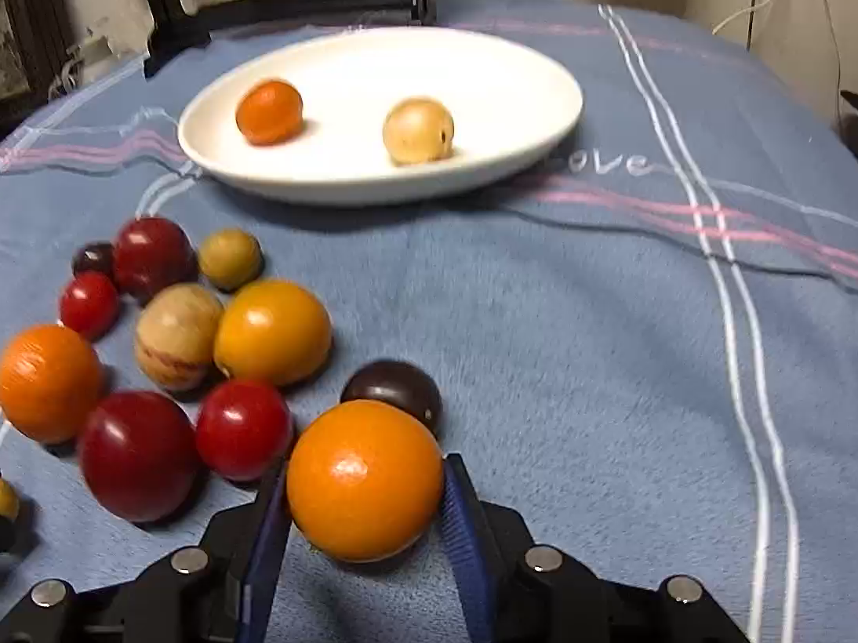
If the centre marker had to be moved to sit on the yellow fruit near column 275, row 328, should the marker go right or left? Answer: Left.
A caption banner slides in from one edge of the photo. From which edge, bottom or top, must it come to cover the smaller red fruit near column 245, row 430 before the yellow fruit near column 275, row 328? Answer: Bottom.
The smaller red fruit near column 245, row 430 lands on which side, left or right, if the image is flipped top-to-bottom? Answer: Left.
